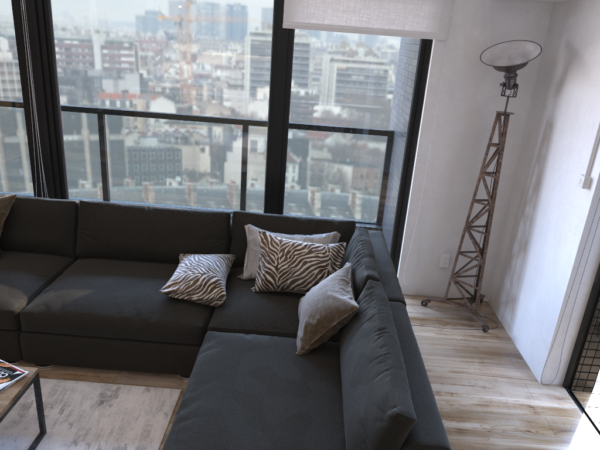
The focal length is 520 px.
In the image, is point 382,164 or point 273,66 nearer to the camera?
point 273,66

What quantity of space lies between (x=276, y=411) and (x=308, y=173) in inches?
78.5

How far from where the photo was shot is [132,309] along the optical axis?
2708mm

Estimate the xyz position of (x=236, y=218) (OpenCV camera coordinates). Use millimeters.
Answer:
(-397, -88, 3241)

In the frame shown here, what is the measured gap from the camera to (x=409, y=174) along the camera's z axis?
3.62m

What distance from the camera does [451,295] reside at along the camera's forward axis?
3.89 meters

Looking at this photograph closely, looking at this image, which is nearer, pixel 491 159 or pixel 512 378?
pixel 512 378

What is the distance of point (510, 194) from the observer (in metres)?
3.60

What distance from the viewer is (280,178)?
3680mm

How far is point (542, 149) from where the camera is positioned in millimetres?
3170

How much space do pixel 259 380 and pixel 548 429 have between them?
4.99 ft

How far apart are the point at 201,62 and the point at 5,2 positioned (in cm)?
130

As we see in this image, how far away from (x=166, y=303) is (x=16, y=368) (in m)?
0.78

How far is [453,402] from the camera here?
9.04ft

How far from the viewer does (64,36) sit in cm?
340

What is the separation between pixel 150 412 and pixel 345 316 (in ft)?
3.49

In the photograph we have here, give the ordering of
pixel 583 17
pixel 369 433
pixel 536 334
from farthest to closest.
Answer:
pixel 536 334
pixel 583 17
pixel 369 433

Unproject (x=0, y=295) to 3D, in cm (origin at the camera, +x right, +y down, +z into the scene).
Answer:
(-158, 33, 275)

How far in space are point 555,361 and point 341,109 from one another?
203 centimetres

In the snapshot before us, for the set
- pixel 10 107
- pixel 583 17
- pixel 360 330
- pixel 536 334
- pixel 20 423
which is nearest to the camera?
pixel 360 330

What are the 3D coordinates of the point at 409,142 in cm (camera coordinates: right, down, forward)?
(75, -62, 356)

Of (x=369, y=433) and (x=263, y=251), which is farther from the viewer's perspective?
(x=263, y=251)

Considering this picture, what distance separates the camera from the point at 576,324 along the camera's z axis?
2.83 meters
